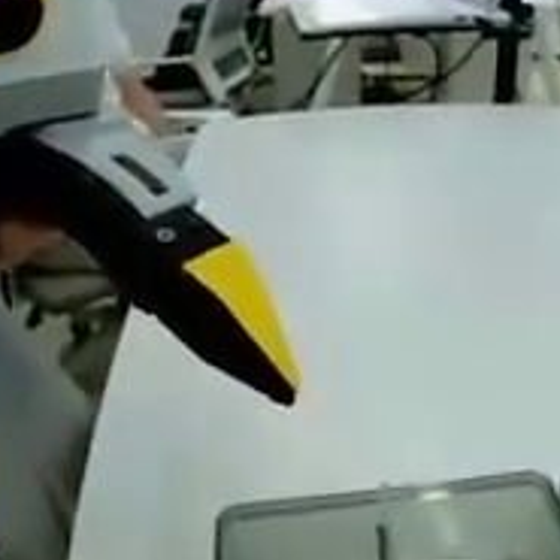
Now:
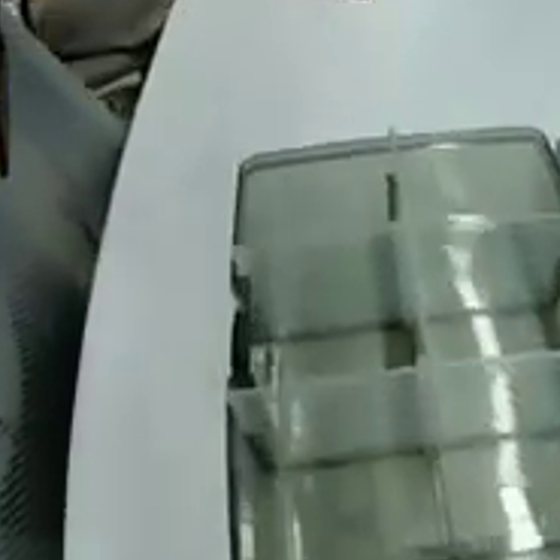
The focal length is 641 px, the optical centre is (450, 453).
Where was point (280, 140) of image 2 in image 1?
[256, 453]
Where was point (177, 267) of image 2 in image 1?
out of view
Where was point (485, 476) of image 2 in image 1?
out of view
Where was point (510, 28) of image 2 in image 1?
[491, 311]
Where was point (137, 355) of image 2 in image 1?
out of view
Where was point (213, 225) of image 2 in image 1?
[187, 555]
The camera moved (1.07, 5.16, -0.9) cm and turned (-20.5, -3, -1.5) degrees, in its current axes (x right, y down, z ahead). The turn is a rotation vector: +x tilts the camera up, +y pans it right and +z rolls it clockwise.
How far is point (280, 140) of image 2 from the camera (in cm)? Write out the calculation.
In image 1: (256, 453)
Lens distortion: too large to triangulate
Depth: about 28.5 cm
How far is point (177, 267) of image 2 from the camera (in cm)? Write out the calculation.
In image 1: out of view, so can't triangulate
Depth: about 25.0 cm
